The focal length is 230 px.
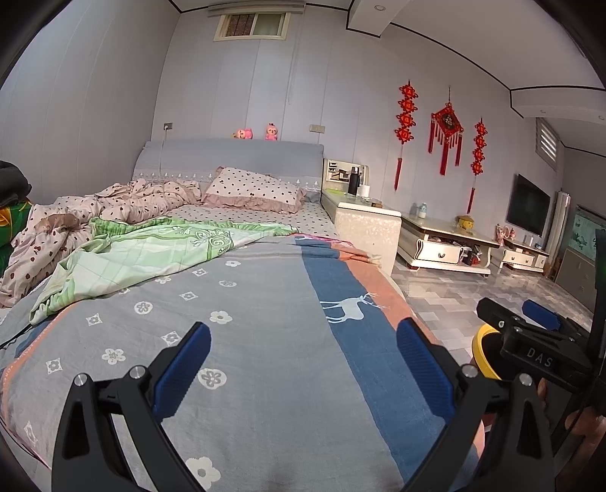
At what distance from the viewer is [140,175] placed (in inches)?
73.30

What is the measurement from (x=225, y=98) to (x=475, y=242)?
3.12 metres

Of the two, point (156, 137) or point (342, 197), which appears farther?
point (156, 137)

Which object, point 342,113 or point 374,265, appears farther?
point 342,113

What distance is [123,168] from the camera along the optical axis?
5.561 ft

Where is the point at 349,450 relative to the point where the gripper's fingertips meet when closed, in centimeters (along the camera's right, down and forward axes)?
(5.5, 19.6, 7.3)

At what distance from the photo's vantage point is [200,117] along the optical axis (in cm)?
204.1

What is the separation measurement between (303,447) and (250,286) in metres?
0.43

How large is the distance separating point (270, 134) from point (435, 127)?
1.96 m

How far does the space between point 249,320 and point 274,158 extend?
6.245 ft

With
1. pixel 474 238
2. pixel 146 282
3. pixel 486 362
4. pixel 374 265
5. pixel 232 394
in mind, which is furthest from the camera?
pixel 474 238

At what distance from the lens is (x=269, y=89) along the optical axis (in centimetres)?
198.5

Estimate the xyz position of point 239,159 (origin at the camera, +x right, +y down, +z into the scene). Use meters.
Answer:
(-0.596, -0.914, 1.975)

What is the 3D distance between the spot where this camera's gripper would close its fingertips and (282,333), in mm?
319

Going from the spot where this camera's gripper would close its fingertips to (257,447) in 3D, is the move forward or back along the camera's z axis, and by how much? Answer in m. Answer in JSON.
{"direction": "forward", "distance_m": 0.072}

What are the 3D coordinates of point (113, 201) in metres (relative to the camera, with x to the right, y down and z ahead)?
(-1.365, -0.408, 1.224)

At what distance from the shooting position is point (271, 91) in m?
1.99

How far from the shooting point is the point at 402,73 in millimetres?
1900

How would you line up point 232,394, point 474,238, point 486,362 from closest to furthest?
1. point 232,394
2. point 486,362
3. point 474,238

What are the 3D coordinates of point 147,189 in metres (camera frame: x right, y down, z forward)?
(-1.185, -0.525, 1.434)

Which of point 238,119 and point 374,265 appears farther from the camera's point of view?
point 238,119

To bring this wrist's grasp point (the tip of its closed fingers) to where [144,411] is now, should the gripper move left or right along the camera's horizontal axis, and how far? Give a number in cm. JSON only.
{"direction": "left", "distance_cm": 4.8}

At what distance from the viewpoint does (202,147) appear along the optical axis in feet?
6.46

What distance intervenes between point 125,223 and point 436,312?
2.02 m

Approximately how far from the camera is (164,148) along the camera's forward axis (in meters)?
1.94

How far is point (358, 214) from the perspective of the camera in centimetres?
140.6

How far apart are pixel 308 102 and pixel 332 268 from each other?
2.16 metres
